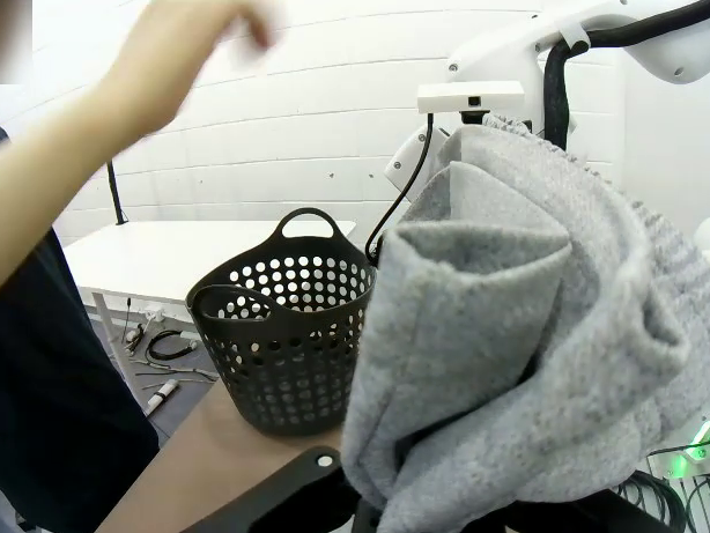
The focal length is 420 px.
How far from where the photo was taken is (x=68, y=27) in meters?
1.788

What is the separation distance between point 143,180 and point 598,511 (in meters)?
2.404

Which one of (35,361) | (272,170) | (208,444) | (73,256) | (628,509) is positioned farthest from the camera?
(272,170)

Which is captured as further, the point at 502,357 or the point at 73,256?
the point at 73,256

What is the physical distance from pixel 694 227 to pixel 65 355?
2.095 meters

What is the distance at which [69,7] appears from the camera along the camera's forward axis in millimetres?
1724

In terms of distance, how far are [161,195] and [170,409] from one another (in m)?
1.119

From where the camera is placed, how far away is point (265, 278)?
2.069ft

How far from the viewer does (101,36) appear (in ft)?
5.857

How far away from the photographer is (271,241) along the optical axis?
2.075 feet

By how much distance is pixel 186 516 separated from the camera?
39.8cm

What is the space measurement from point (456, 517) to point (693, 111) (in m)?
1.904

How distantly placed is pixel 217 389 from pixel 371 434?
61.1 centimetres

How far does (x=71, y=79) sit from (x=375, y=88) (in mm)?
1877

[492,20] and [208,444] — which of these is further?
[492,20]

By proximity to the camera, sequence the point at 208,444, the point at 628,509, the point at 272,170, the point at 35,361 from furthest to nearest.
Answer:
the point at 272,170
the point at 208,444
the point at 35,361
the point at 628,509

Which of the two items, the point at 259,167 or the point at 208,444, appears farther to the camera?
the point at 259,167

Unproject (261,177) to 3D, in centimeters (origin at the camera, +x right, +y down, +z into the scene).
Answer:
(-42.6, -40.7, 185.6)

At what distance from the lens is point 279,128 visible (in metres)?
1.748

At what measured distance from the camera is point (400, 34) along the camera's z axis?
58.83 inches

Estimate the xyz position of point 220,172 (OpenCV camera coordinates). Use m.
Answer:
(-0.650, -0.452, 1.916)

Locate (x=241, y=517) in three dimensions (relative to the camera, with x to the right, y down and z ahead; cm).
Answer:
(-2.2, 4.8, 6.9)

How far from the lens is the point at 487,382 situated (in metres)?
0.063
